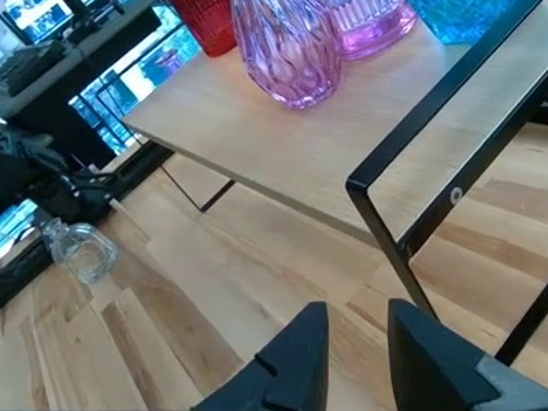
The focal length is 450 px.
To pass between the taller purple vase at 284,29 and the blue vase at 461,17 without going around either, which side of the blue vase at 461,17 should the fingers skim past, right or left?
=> left
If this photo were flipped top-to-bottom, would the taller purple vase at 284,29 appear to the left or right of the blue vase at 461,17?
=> left
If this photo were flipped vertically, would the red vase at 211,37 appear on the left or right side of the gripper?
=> left
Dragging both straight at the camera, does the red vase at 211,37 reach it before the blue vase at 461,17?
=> no
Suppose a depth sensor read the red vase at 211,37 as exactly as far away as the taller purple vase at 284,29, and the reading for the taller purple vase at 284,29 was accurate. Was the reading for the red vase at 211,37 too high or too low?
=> too low
